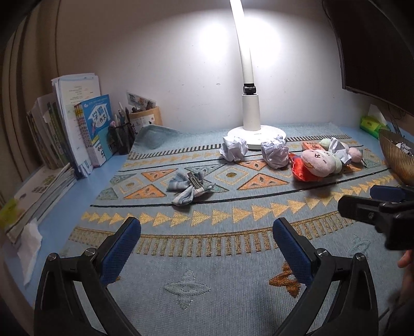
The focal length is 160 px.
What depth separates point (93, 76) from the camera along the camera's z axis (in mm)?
362

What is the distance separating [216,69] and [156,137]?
0.259 meters

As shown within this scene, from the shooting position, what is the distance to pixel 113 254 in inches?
2.60

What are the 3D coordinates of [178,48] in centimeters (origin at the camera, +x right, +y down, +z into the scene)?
(-7.9, -36.5, 35.7)

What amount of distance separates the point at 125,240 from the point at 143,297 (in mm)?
83

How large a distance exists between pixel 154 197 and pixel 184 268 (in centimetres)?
13.7

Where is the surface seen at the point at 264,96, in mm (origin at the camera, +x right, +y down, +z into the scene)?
(177, -232, 417)

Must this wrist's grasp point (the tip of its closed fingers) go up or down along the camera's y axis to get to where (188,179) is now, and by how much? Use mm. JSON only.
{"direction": "up", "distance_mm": 24}

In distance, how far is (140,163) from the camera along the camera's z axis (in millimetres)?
373

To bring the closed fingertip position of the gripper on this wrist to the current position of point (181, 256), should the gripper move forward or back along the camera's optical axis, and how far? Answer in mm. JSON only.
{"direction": "forward", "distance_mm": 21}

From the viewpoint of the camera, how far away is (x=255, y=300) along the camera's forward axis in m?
0.098

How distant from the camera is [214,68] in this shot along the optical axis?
388mm

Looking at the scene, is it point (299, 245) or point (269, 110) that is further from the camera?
point (269, 110)

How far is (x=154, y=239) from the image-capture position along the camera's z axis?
174 mm

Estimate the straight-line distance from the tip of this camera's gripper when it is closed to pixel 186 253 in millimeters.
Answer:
60

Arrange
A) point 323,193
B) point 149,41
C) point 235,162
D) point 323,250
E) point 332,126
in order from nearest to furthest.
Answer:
point 323,250 → point 323,193 → point 235,162 → point 149,41 → point 332,126

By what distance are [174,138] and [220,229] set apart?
0.342 m

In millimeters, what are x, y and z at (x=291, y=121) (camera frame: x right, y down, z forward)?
(283, -169, 446)

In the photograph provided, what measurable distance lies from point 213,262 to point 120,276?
4.09 inches

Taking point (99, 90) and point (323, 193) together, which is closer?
point (323, 193)

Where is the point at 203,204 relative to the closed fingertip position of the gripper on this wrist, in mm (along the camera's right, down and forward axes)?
(-3, 9, 88)

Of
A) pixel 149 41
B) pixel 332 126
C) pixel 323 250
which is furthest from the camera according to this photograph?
pixel 332 126

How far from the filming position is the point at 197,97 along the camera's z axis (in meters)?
0.435

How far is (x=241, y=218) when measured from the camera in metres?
0.187

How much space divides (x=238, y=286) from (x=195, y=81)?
47.7cm

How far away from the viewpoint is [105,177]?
341 millimetres

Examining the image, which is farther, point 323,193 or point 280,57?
point 280,57
